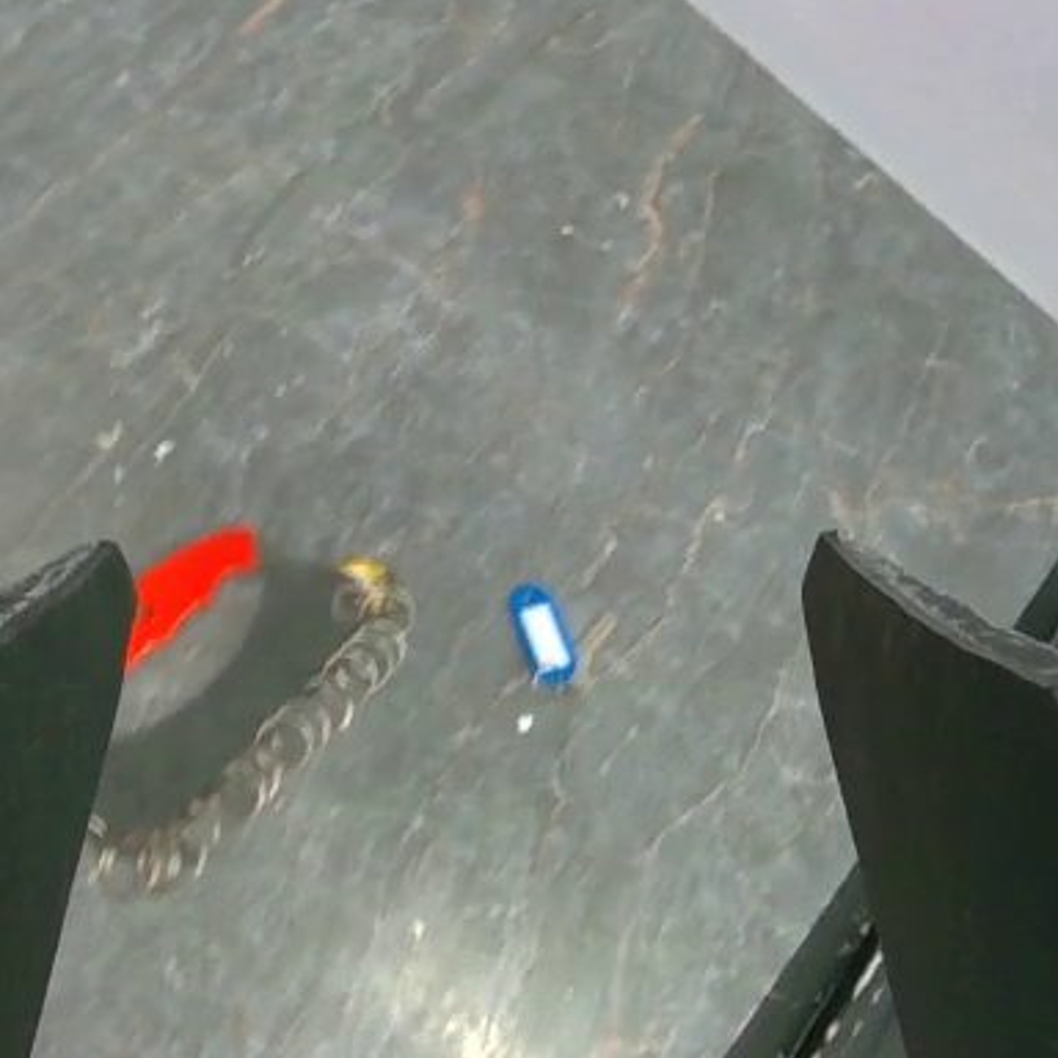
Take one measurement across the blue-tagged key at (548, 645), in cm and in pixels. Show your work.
Real size ≈ 4.8 cm
Opposite edges: (528, 584), (561, 683)
Size in pixels = √((561 − 528)² + (683 − 584)²) = 104 px
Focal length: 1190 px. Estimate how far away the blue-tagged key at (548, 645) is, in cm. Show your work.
Depth = focal length × real size ÷ size in pixels = 1190 × 4.8 ÷ 104 = 54.9 cm
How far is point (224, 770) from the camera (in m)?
0.48
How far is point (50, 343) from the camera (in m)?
0.55
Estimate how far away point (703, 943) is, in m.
0.50
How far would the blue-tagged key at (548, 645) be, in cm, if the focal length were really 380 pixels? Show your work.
Depth = focal length × real size ÷ size in pixels = 380 × 4.8 ÷ 104 = 17.5 cm
